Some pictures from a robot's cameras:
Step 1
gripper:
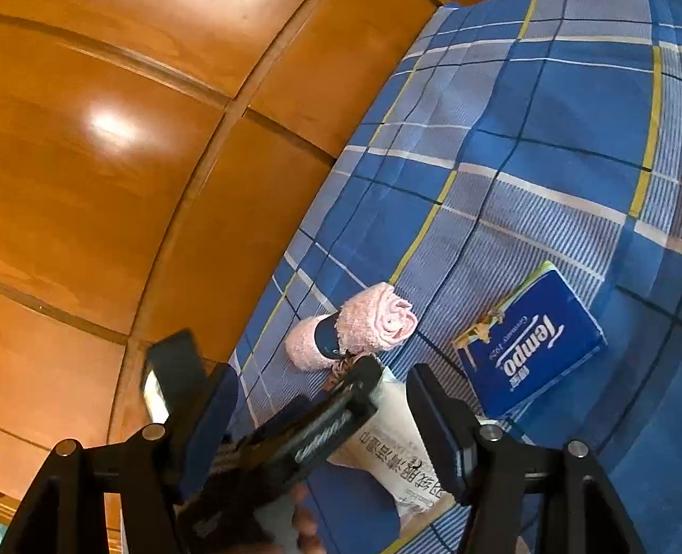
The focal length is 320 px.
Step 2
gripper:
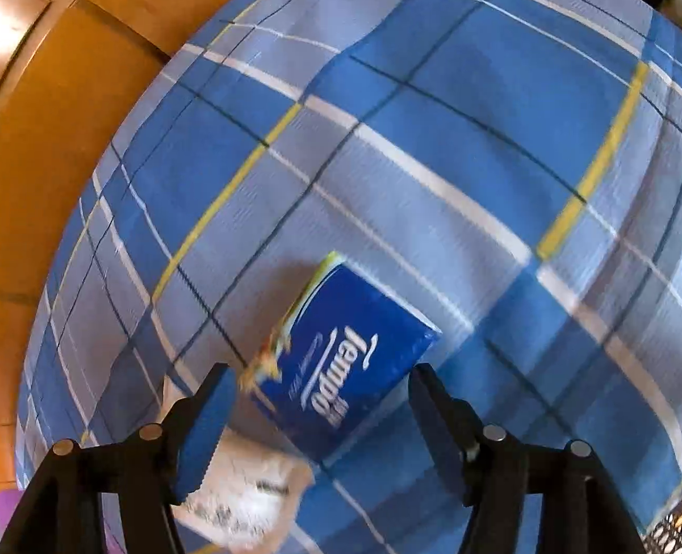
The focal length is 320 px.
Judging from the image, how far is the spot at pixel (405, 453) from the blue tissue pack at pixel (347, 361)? 2.3 inches.
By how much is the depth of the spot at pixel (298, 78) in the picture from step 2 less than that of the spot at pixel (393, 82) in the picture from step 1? 8.0 inches.
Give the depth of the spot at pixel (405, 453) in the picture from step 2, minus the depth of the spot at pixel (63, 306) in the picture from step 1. -8.8 inches.
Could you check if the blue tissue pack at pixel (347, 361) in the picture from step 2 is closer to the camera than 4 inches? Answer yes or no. No.
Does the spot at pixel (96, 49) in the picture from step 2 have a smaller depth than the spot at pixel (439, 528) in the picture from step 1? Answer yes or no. No.
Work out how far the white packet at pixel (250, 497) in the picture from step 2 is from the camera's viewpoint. 5.5 inches.
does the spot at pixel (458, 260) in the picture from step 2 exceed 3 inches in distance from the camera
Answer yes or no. Yes.
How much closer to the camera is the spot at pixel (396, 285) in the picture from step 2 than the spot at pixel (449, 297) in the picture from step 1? 2.7 inches.
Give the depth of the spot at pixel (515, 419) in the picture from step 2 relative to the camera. 4.8 inches.
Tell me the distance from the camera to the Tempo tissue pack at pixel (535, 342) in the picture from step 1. 5.3 inches.
